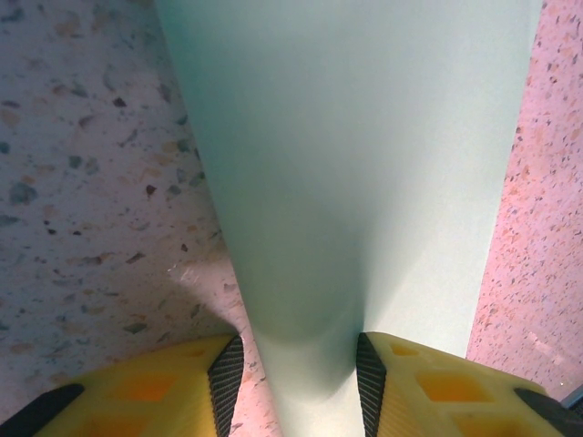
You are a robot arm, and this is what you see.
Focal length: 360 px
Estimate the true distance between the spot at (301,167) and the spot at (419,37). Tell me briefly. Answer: Around 3.7 centimetres, point to point.
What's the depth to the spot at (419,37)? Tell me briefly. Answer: That's 7.3 centimetres.
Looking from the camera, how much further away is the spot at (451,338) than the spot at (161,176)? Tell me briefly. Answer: 8.2 centimetres farther.
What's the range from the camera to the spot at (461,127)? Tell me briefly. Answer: Its depth is about 9.1 centimetres.
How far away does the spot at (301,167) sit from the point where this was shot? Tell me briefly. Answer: Close to 7.4 centimetres.
